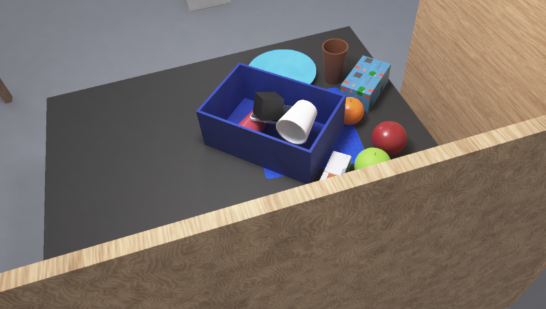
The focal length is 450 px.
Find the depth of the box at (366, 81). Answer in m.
1.197 meters
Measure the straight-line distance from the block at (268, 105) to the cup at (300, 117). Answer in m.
0.091 meters
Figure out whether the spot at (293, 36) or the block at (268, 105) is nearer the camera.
the block at (268, 105)
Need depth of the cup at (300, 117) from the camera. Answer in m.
1.007 meters
